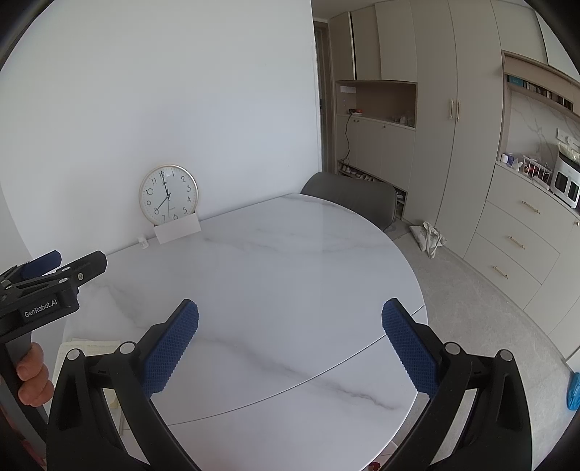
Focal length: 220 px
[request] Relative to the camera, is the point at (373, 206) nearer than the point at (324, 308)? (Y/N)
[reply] N.
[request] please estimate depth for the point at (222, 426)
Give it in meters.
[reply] ~0.309 meters.
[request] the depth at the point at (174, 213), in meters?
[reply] ~0.821 meters.
